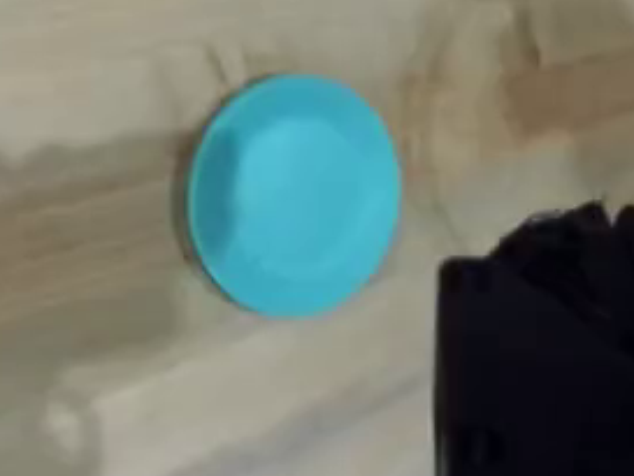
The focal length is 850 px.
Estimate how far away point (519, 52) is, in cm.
50.1
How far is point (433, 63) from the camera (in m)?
0.459
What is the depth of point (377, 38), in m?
0.434
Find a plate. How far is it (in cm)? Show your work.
Pixel: (293, 177)
Edge pixels: (286, 317), (302, 76)
Span in the image = √((302 − 286)² + (317 − 76)²) = 242 px
Real span ≈ 11.4 cm
Distance = focal length × real span ÷ span in the image = 850 × 11.4 ÷ 242 = 40.0 cm
